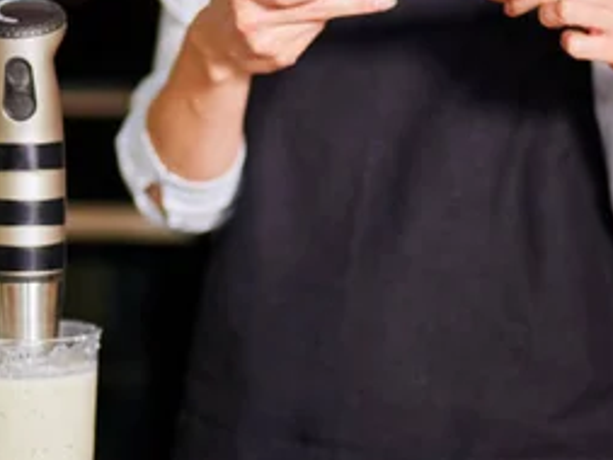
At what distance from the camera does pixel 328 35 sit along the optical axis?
1725mm

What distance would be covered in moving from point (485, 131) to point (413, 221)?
0.33 ft

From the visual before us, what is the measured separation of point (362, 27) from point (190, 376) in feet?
1.15

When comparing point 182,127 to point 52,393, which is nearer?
point 52,393

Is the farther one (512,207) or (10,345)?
(512,207)

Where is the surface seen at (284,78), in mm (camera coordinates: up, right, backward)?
(136, -20, -1718)

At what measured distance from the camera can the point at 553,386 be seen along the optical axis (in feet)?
5.48

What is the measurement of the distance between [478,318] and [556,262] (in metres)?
0.08

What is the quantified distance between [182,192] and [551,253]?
326mm

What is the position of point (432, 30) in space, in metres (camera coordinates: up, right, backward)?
(0.18, 0.11, -1.72)

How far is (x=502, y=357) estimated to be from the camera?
167cm

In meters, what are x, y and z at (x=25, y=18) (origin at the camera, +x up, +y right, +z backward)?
(0.14, -0.18, -1.25)

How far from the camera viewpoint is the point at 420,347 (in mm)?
1667

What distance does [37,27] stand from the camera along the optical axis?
1.24 meters

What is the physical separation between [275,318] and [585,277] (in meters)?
0.27

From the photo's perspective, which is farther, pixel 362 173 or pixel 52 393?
pixel 362 173

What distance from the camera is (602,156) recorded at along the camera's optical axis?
5.56 ft

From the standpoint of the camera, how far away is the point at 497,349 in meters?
1.67

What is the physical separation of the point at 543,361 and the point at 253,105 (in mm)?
344

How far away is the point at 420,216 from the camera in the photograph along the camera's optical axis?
1.68 meters

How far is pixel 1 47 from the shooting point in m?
1.24
